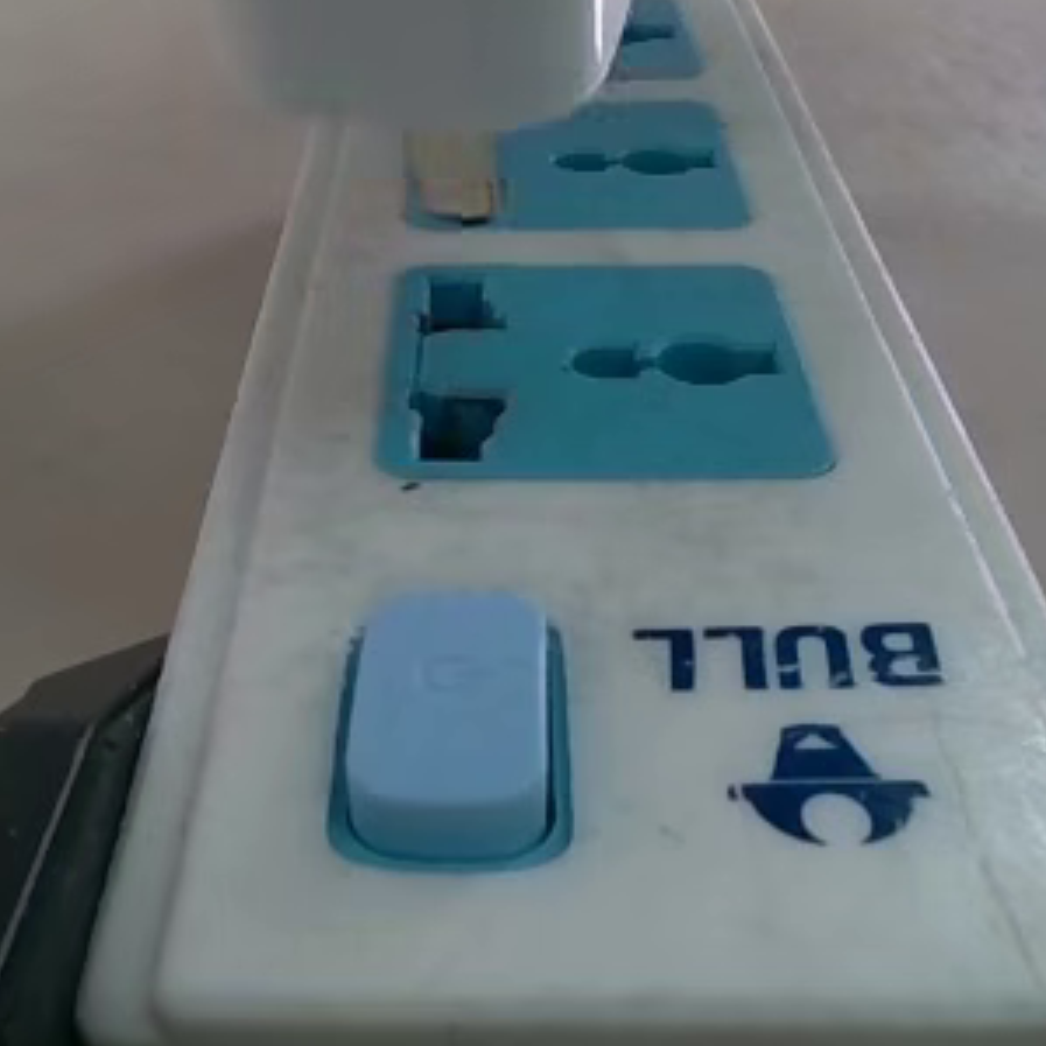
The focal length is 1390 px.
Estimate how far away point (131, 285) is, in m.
0.190
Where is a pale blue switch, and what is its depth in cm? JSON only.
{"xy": [449, 746], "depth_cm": 7.2}
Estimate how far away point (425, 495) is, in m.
0.095
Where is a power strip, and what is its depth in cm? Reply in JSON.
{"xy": [645, 886], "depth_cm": 6.8}
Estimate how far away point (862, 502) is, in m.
0.095
